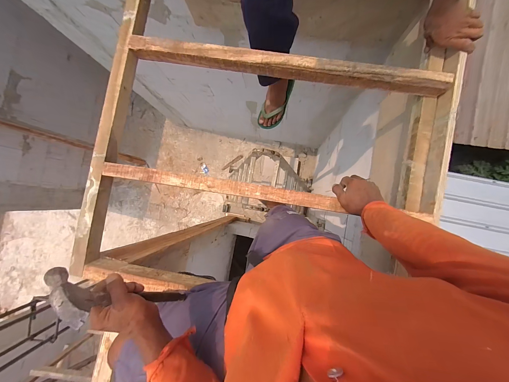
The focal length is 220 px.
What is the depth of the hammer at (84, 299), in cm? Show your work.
Opposite edges: (46, 271), (182, 300)
Real size across the line of sight ≈ 25.8 cm
Size in pixels = √((182 − 46)² + (300 − 271)²) = 139 px
Depth = focal length × real size / size in pixels = 220 × 25.8 / 139 = 40.8 cm
